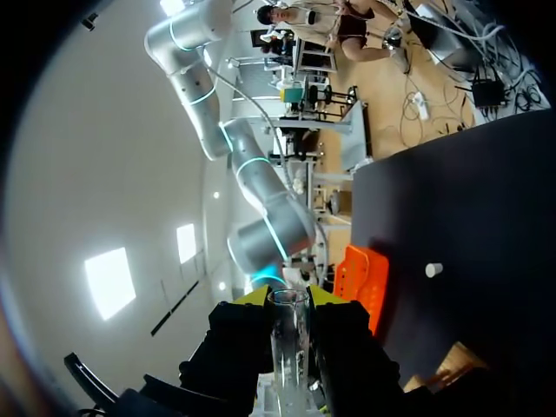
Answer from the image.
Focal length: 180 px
In this picture, how far from the camera is the point at (x=359, y=271)?
A: 0.50 meters
B: 1.02 meters
C: 2.10 meters
A
In this picture, how far from the camera is the point at (x=311, y=73)?
A: 1.96 meters
B: 3.23 meters
C: 1.19 meters
D: 5.33 meters
B
In this picture, how far from the camera is the point at (x=232, y=98)?
A: 2.62 meters
B: 8.65 meters
C: 15.74 meters
D: 4.76 meters
D
In this picture, how far from the camera is the point at (x=258, y=87)?
A: 2.11 meters
B: 4.46 meters
B
In this picture, how far from the camera is the point at (x=329, y=182)?
A: 2.92 meters
B: 9.76 meters
C: 17.85 meters
D: 5.33 meters
A
In this picture, how far from the camera is the point at (x=403, y=102)?
A: 0.74 meters
B: 1.09 meters
B
what is distance between the point at (x=232, y=98) and the point at (x=258, y=87)
A: 1.54 meters
B: 0.93 meters
C: 0.56 meters
D: 2.56 meters
B
